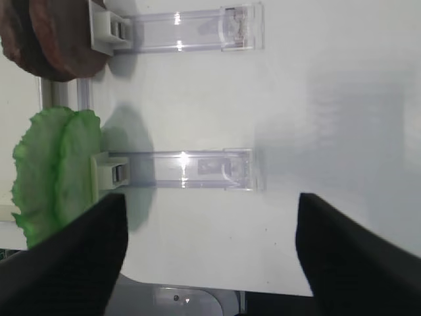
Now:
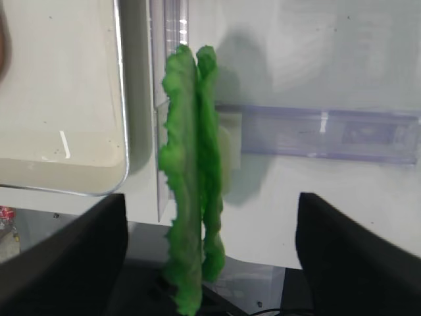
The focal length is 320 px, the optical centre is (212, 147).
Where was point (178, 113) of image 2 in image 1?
[31, 130]
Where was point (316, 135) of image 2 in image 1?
[180, 170]
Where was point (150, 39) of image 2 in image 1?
hidden
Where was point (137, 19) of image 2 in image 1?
[61, 101]
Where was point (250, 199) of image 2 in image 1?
[143, 224]
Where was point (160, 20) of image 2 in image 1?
[75, 101]
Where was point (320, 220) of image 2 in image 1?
on the gripper
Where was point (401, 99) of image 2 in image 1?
[228, 141]
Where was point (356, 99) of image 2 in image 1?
[201, 143]
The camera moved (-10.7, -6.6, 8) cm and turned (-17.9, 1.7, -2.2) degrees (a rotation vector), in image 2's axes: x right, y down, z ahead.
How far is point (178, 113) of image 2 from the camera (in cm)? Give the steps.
Match in image 1: (31, 130)
Lens distortion: small
With the camera's turn undone = (31, 130) rotated by (17.9, -1.7, 2.2) degrees = (7, 15)
Shift in x = 7 - 178 = -171 px
Pixels from centre = 7 - 212 = -205 px
Depth = (focal length · move right - pixels from centre · move ahead) / shift = (320 · (-10.7) - (-205) · 8) / (-171) = (-3424 - (-1640)) / (-171) = -1784 / (-171) = 10.4 cm
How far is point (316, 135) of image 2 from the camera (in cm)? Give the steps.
Match in image 1: (180, 170)
Lens distortion: small
With the camera's turn undone = (180, 170) rotated by (17.9, -1.7, 2.2) degrees = (170, 67)
Shift in x = 170 - 316 = -146 px
Pixels from centre = 170 - 212 = -42 px
Depth = (focal length · move right - pixels from centre · move ahead) / shift = (320 · (-10.7) - (-42) · 8) / (-146) = (-3424 - (-336)) / (-146) = -3088 / (-146) = 21.2 cm
